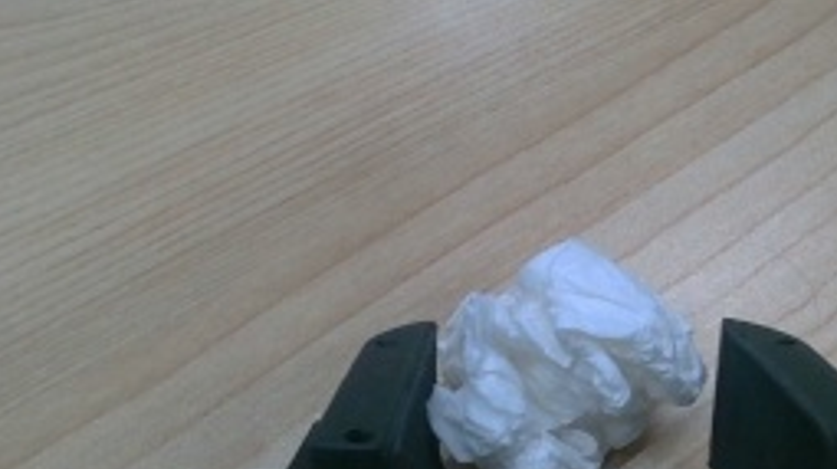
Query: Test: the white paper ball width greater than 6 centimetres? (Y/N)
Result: N
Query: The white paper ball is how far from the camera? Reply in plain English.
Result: 8.7 centimetres, roughly.
